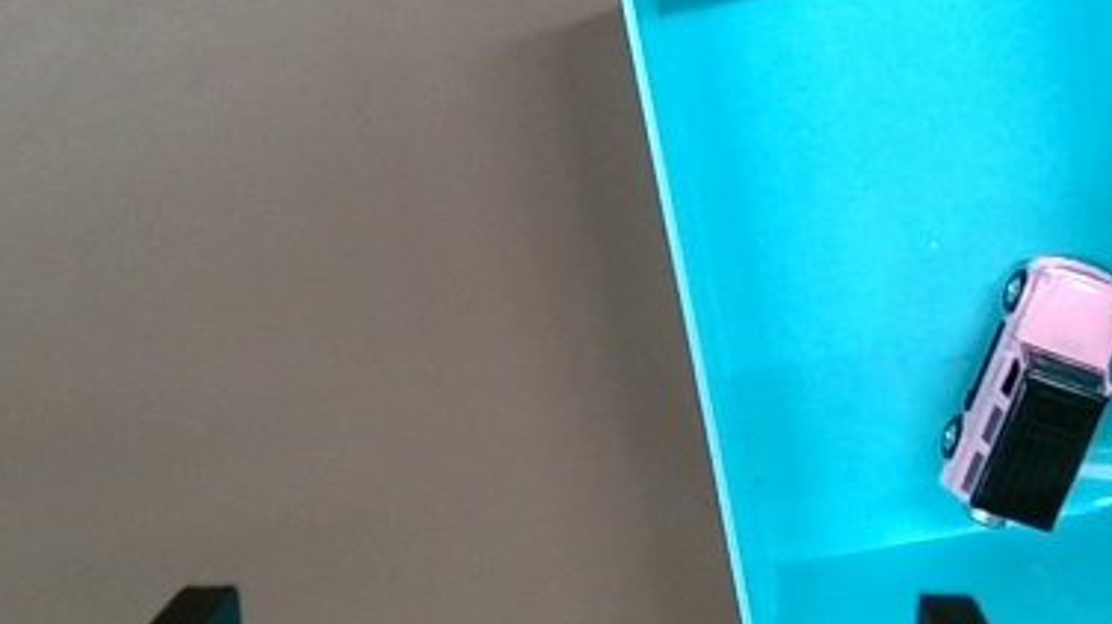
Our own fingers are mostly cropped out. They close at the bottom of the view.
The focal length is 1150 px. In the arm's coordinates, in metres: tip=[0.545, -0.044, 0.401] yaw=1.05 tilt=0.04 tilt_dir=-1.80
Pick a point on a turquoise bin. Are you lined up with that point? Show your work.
Turquoise bin: at (912, 96)
Going straight down, the gripper lands at: (666, 222)
Gap right in the picture ~ 0.118 m
Gap up in the picture ~ 0.060 m
Picture right, in the arm's axes = (cos(yaw), sin(yaw)) = (cos(1.05), sin(1.05)) = (0.498, 0.867)
Picture up, in the arm's axes = (-sin(yaw), cos(yaw)) = (-0.867, 0.498)
Move = gap right * picture right + gap up * picture up = 0.118 * (0.498, 0.867) + 0.060 * (-0.867, 0.498) = (0.007, 0.132) m
New position = tip + move = (0.545, -0.044) + (0.007, 0.132) = (0.552, 0.088) m
Length of the move = sqrt(0.007**2 + 0.132**2) = 0.132 m
Lined up (within 0.02 m)? 0.132 >= 0.02, so no
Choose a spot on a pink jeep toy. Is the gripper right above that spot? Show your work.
Pink jeep toy: at (1018, 442)
Going straight down, the gripper lands at: (666, 222)
Gap right in the picture ~ 0.159 m
Gap up in the picture ~ -0.094 m
Picture right, in the arm's axes = (cos(yaw), sin(yaw)) = (cos(1.05), sin(1.05)) = (0.498, 0.867)
Picture up, in the arm's axes = (-sin(yaw), cos(yaw)) = (-0.867, 0.498)
Move = gap right * picture right + gap up * picture up = 0.159 * (0.498, 0.867) + (-0.094) * (-0.867, 0.498) = (0.161, 0.091) m
New position = tip + move = (0.545, -0.044) + (0.161, 0.091) = (0.706, 0.047) m
Length of the move = sqrt(0.161**2 + 0.091**2) = 0.185 m
Lined up (within 0.02 m)? 0.185 >= 0.02, so no
